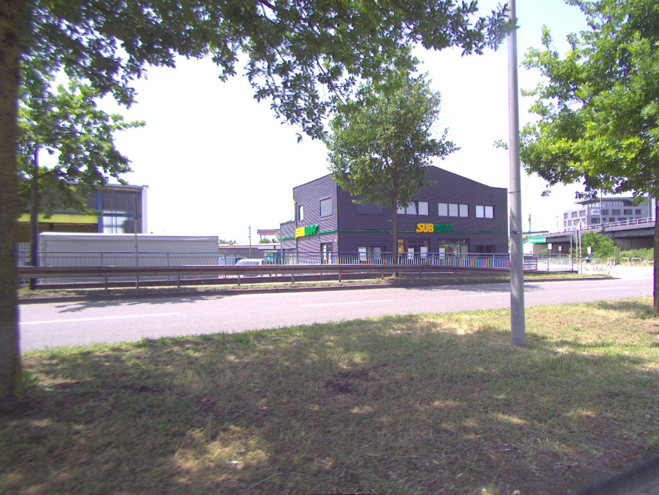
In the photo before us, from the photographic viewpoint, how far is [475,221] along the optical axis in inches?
1374

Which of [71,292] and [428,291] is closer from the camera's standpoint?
[71,292]

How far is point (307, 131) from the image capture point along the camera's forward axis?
4.20 m

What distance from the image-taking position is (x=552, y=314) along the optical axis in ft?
27.1

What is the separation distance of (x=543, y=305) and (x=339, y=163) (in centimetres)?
967

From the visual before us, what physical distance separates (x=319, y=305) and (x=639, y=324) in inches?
263

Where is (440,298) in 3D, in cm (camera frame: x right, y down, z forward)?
(323, 143, 1159)

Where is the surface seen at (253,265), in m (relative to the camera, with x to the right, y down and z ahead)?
(-2.65, 0.61, 14.35)

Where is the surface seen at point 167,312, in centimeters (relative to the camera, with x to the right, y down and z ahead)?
(-343, 134, 884)

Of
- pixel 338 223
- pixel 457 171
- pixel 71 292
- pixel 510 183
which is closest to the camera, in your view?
pixel 510 183

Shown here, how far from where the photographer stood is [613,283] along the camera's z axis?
16456 millimetres

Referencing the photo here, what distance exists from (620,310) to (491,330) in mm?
4034

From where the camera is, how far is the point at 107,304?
10116 mm

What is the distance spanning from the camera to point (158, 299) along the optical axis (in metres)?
11.1

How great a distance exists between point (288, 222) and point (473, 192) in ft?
52.9

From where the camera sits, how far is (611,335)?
623 cm

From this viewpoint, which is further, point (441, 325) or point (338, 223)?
point (338, 223)

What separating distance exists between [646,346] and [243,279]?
13703mm

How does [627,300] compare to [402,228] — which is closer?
[627,300]

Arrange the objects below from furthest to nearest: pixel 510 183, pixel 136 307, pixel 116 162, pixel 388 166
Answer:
pixel 388 166 > pixel 116 162 > pixel 136 307 > pixel 510 183

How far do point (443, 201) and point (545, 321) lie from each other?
26567 mm

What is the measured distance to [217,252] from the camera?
55.5 ft

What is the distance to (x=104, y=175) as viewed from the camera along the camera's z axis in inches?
519
